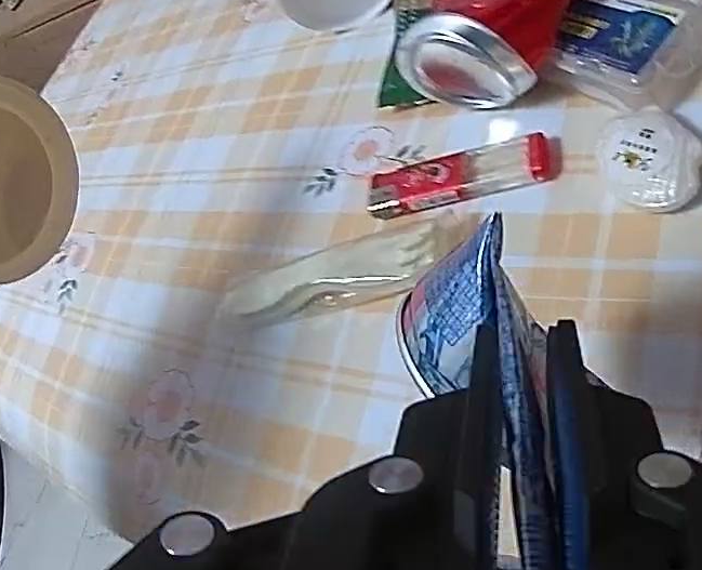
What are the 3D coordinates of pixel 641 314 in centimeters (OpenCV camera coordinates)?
(10.1, 1.2, 21.9)

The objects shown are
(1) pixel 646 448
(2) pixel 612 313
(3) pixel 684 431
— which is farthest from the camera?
(2) pixel 612 313

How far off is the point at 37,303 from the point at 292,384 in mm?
269

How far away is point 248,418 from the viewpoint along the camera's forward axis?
0.30 meters

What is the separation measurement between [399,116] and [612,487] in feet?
0.92

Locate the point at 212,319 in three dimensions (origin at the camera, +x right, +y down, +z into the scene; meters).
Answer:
(-0.072, 0.019, 0.343)

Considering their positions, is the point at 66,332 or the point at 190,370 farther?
the point at 66,332

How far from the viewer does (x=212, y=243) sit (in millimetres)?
371

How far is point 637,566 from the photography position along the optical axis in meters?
0.07

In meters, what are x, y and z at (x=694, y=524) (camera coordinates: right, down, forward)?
(0.037, 0.029, 0.066)

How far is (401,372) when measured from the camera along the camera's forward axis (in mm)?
266

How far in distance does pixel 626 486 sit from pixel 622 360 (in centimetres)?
15.1

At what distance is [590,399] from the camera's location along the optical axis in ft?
0.30

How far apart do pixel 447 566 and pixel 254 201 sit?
1.024 ft

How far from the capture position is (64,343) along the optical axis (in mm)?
417

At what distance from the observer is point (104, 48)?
2.096ft

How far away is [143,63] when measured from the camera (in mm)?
554

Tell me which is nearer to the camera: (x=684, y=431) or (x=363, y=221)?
(x=684, y=431)

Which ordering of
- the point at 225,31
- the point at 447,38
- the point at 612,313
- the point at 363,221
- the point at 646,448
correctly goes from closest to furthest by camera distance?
the point at 646,448, the point at 612,313, the point at 447,38, the point at 363,221, the point at 225,31

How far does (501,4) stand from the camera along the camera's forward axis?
0.25 meters

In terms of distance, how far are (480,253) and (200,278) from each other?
0.24 meters

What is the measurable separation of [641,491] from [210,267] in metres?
0.31

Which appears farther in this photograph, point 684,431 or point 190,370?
point 190,370
